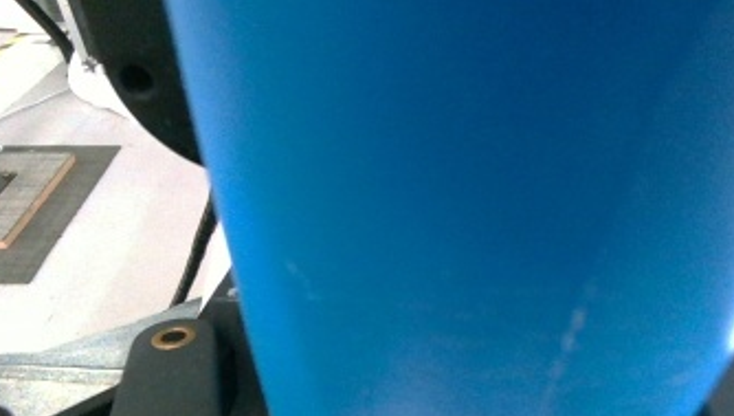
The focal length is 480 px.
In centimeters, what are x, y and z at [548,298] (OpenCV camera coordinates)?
(1.8, 0.9, 4.8)

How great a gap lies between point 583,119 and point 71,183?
1.601 m

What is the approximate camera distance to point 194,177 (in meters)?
1.422

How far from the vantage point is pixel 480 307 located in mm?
49

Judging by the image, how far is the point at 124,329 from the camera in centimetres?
34.2

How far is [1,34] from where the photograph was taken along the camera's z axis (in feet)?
7.649

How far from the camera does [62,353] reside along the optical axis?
1.024 ft

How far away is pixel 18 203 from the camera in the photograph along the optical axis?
128.3cm

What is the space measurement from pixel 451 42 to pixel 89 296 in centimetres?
120.5

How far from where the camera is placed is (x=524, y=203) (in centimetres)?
4.3

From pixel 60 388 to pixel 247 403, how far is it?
28.4 centimetres

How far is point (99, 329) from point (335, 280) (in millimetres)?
1108

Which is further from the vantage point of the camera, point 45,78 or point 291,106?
point 45,78

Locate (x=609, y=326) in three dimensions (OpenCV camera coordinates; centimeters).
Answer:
(2.6, 1.3, 5.0)

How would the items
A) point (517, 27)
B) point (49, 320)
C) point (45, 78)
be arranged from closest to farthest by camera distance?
point (517, 27)
point (49, 320)
point (45, 78)

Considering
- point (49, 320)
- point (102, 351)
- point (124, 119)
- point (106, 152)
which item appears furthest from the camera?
point (124, 119)

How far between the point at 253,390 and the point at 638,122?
0.227 feet

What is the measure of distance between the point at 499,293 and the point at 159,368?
52 millimetres

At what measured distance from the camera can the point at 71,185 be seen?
1.365 m

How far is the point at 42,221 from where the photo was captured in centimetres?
124.4

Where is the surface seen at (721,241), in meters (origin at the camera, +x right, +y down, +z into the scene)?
(0.033, 0.003, 0.045)

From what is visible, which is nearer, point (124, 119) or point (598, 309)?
point (598, 309)

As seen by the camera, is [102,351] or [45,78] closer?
[102,351]
